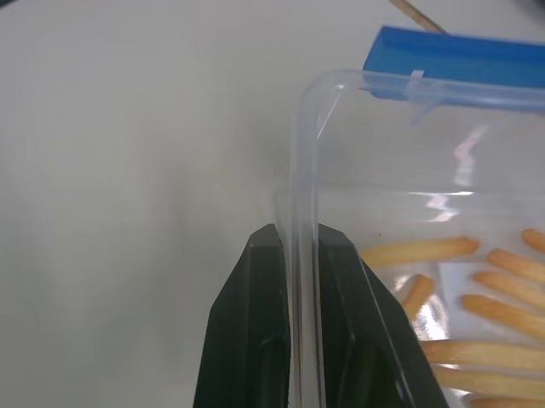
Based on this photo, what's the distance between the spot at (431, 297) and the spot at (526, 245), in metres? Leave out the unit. 0.050
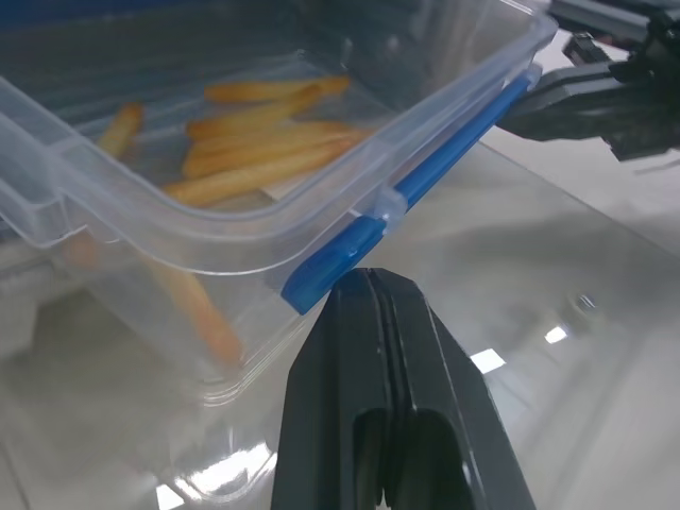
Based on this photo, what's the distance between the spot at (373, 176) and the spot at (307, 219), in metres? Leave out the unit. 0.022
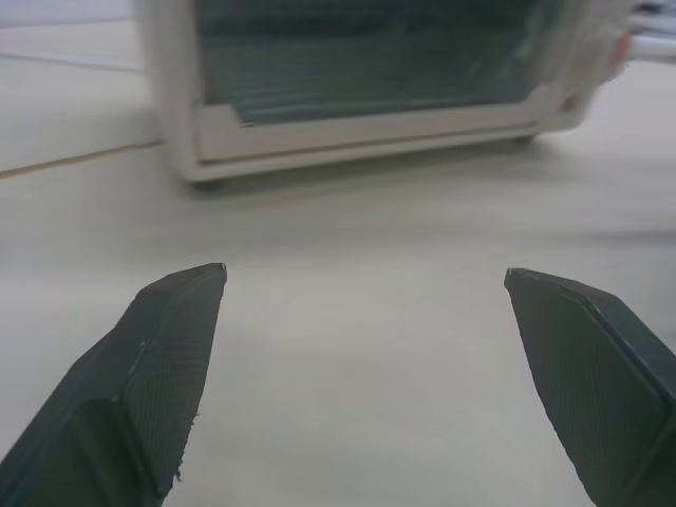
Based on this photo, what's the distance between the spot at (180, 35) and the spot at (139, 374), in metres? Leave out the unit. 0.192
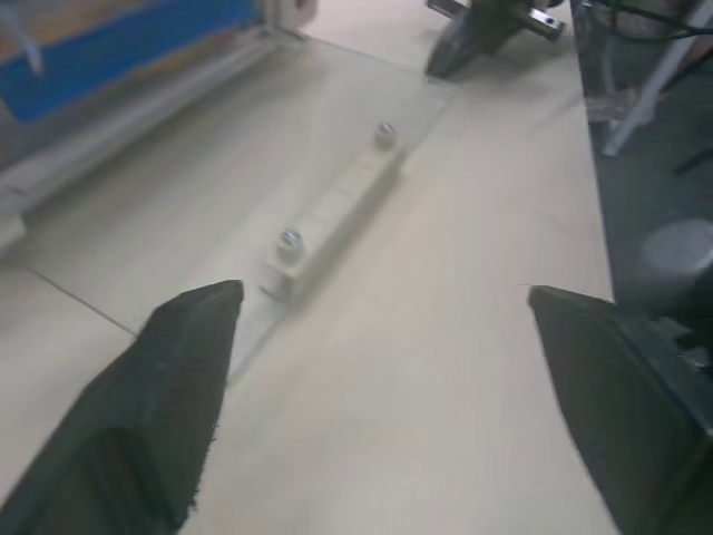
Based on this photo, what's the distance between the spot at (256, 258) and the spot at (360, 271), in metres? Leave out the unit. 0.050
